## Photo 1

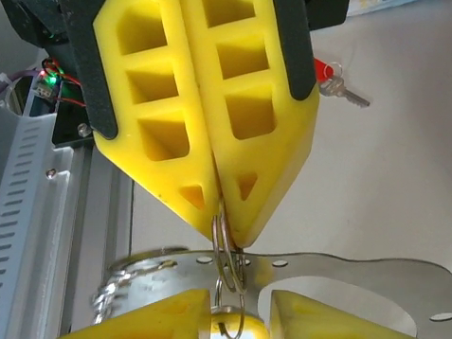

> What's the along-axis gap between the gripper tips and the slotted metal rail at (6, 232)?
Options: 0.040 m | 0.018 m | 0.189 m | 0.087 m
0.189 m
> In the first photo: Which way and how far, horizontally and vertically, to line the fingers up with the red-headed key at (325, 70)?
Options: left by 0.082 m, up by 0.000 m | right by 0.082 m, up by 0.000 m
right by 0.082 m, up by 0.000 m
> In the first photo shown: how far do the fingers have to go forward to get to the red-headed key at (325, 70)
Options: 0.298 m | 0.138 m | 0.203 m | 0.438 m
0.298 m
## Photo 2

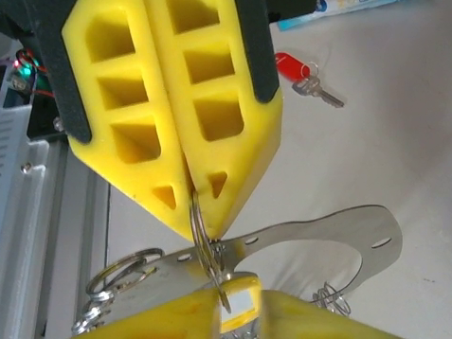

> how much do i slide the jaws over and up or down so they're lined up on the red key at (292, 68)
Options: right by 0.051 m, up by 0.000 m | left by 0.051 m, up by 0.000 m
right by 0.051 m, up by 0.000 m
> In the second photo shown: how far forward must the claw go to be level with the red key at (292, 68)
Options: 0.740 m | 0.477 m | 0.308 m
0.308 m
